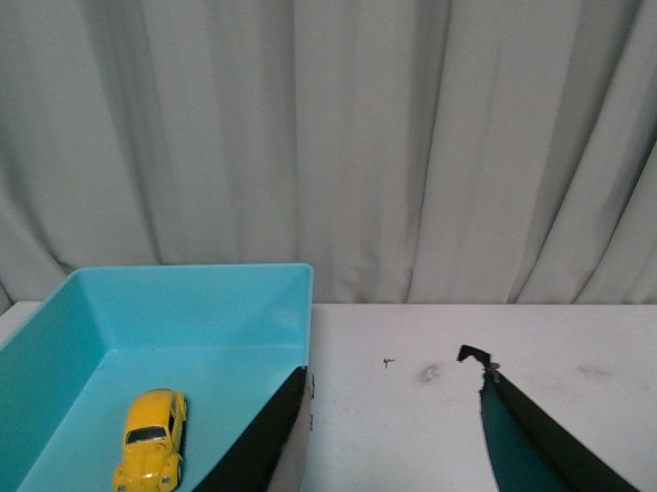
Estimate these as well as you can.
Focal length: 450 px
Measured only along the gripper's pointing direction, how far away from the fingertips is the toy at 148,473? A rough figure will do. 14 centimeters
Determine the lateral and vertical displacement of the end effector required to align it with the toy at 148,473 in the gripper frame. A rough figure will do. left 16 centimeters, then down 22 centimeters
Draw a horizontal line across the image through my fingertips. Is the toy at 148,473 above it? no
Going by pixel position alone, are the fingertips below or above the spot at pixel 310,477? above
